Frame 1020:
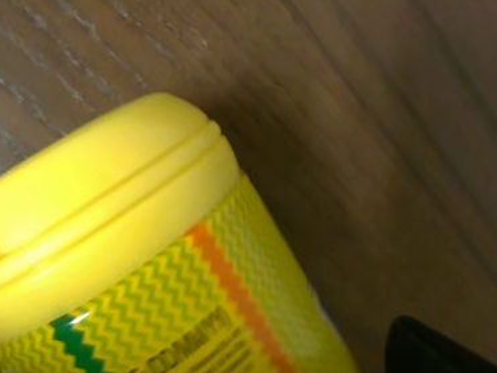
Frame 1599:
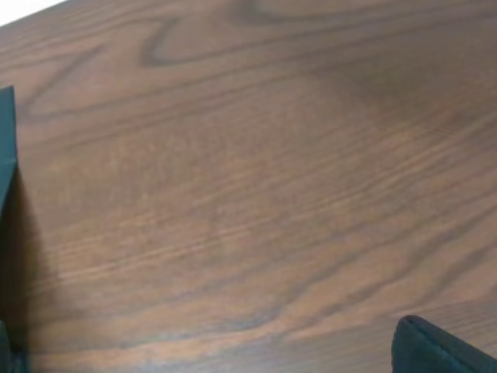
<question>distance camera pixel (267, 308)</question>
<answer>32.1 cm</answer>
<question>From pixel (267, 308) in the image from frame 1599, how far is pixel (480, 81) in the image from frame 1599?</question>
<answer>22.8 cm</answer>
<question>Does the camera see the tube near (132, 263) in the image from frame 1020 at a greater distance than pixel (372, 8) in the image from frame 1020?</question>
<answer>nope</answer>
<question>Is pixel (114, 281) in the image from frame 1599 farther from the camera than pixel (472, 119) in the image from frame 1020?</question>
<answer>yep</answer>
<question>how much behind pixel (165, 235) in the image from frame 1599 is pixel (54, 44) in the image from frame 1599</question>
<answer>5.7 cm</answer>
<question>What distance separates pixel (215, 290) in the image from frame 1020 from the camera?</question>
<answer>6.1 cm</answer>
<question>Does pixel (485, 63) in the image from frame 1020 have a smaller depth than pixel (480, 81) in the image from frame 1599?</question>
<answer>yep</answer>
